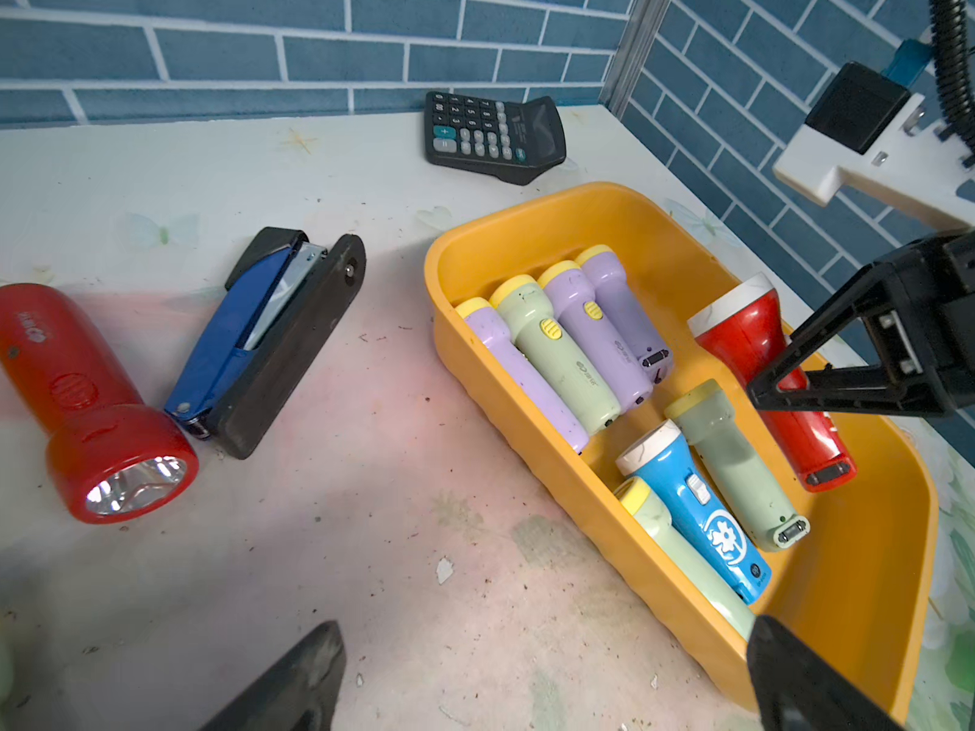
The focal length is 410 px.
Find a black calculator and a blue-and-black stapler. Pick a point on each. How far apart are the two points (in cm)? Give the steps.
Black calculator: pixel (504, 141), depth ~ 43.6 cm
Blue-and-black stapler: pixel (292, 285), depth ~ 26.1 cm
Gap across the image ~ 21.9 cm
Depth gap = 43.6 - 26.1 = 17.5 cm
Total distance = sqrt(gap across the image**2 + depth gap**2) = sqrt(21.9**2 + 17.5**2) = 28.0 cm
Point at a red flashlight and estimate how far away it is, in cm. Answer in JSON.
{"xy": [122, 460], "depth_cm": 17.4}
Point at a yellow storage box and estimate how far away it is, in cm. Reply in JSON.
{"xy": [849, 587], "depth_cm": 28.2}
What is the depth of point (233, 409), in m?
0.21
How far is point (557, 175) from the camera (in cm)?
48.4
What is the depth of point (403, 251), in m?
0.34
